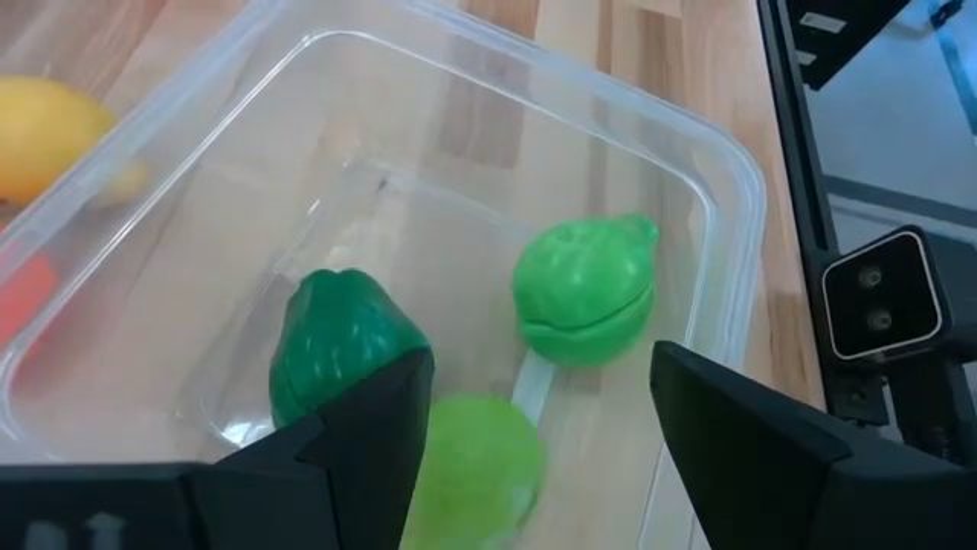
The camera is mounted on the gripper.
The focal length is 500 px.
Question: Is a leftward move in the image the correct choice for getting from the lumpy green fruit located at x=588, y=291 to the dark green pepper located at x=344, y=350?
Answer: Yes

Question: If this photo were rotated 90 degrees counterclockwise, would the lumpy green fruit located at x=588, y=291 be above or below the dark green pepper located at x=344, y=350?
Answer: Above

